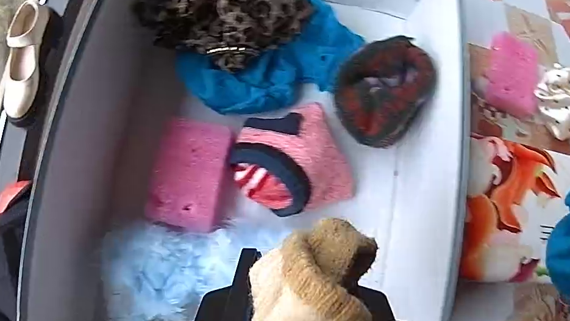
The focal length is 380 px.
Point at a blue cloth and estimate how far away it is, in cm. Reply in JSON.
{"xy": [265, 72], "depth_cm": 25.3}
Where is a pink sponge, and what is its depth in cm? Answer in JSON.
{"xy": [509, 72], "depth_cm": 26.9}
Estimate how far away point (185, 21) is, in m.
0.226
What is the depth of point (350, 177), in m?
0.247
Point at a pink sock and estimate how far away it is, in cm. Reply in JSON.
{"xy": [295, 165], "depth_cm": 21.4}
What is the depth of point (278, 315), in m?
0.073
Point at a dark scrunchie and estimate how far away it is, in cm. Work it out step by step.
Location: (387, 91)
Endpoints: (348, 59), (416, 118)
Apparent span = √((416 - 348)² + (118 - 59)²) = 90 px
Actual span ≈ 5.2 cm
Depth = focal length · actual span / apparent span = 380 · 5.2 / 90 = 22.0 cm
